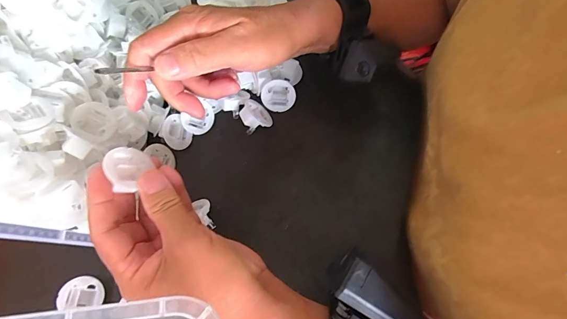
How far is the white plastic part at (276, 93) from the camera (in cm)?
33.1
